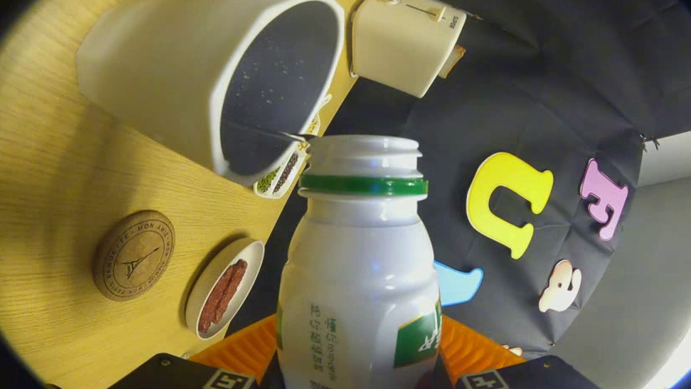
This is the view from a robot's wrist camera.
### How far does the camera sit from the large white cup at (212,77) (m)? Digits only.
0.051

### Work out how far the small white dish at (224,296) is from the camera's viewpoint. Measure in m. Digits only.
0.315

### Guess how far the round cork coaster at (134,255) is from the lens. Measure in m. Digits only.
0.163

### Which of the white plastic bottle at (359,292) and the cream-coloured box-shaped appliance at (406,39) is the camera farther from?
cream-coloured box-shaped appliance

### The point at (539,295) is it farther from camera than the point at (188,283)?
Yep.

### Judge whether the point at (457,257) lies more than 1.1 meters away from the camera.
Nope.

